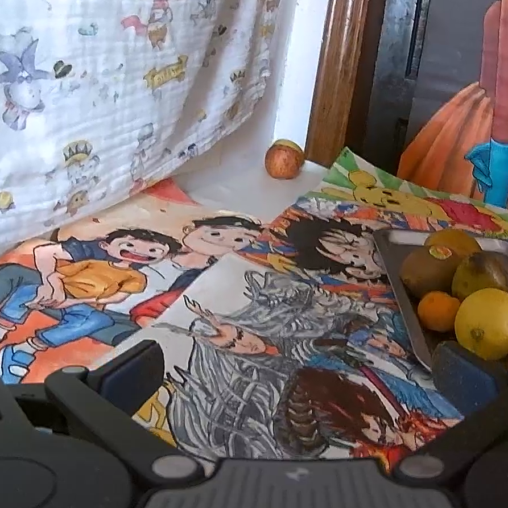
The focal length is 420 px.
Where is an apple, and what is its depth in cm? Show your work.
Position in the image: (283, 161)
Edges: (266, 152), (301, 168)
Size in pixels = √((301 − 266)² + (168 − 152)²) = 38 px
Physical size ≈ 6.4 cm
Distance = focal length × physical size / size in pixels = 420 × 6.4 / 38 = 70.7 cm
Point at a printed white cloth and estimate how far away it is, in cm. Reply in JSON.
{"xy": [56, 23], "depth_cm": 24.5}
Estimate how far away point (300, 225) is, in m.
0.507
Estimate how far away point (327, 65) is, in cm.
74.9
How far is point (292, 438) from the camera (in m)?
0.189
